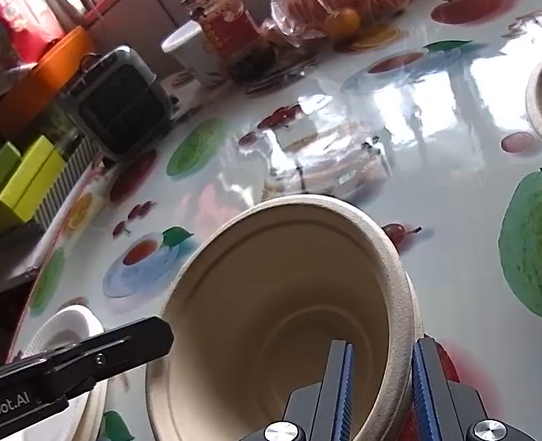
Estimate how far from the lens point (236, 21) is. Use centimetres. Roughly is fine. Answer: 45
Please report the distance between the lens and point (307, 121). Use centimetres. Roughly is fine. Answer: 35
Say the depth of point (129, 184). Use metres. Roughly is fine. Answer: 0.50
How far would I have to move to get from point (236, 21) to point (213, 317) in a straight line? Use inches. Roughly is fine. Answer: 15
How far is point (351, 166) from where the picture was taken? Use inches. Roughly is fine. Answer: 11
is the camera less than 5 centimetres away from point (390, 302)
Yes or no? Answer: no
